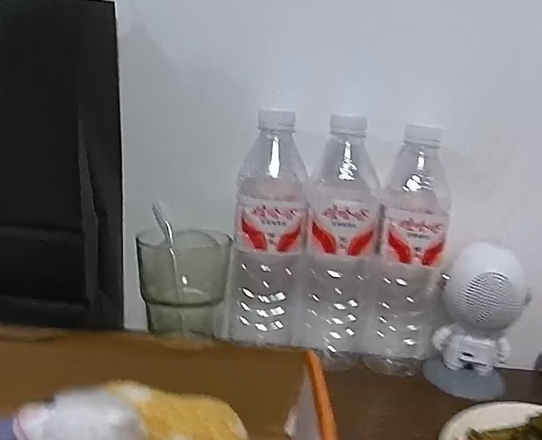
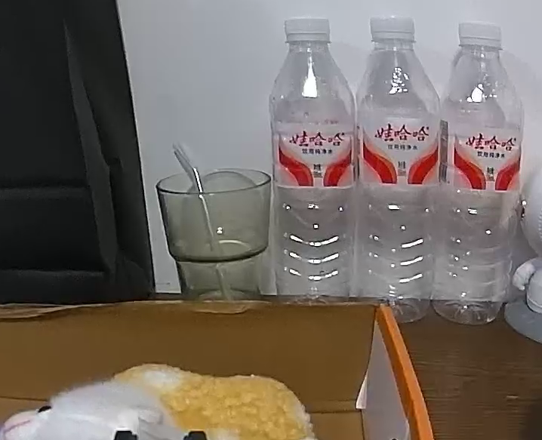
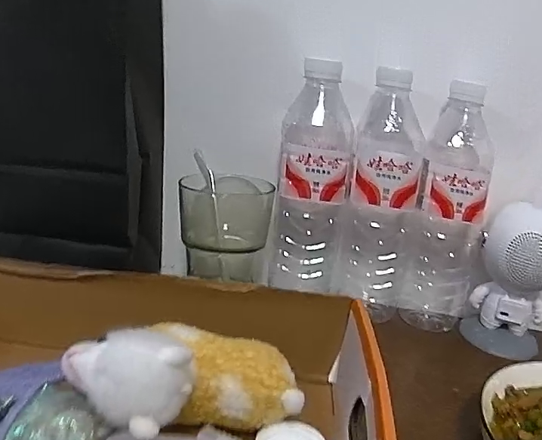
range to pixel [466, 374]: 17.4 in.
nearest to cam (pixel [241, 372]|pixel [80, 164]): Pixel [241, 372].
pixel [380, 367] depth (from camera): 11.5 in.
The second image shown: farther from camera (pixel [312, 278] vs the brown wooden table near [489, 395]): Pixel [312, 278].
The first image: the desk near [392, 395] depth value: 18.6 in.
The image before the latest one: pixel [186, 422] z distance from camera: 8.9 in.
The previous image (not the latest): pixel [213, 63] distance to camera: 17.4 in.
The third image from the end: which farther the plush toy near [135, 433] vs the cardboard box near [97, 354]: The cardboard box.
